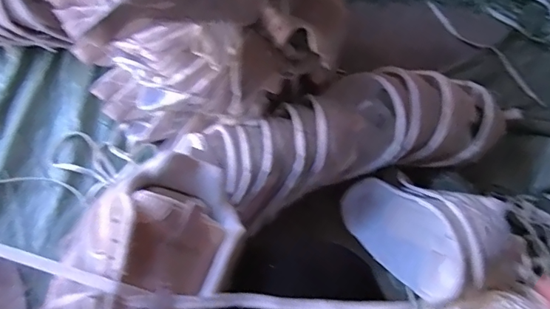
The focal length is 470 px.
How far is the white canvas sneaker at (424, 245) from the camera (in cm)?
70.9
